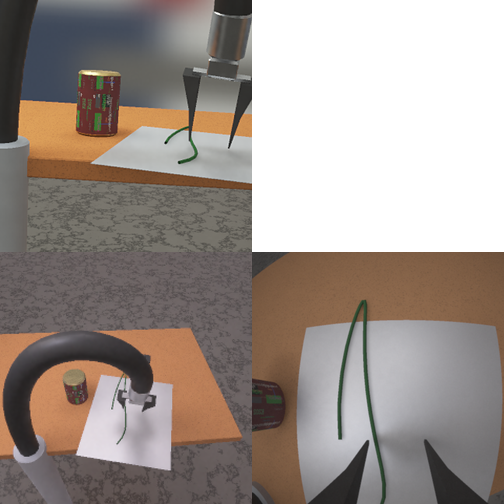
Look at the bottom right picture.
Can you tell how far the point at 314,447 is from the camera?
192 mm.
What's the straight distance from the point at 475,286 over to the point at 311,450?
339 mm.
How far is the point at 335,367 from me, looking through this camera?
200 mm.
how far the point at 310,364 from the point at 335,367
40 mm.
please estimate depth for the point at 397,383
181 mm.
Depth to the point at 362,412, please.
185 mm.
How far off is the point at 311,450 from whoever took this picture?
192 mm.
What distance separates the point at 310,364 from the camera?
209 mm.
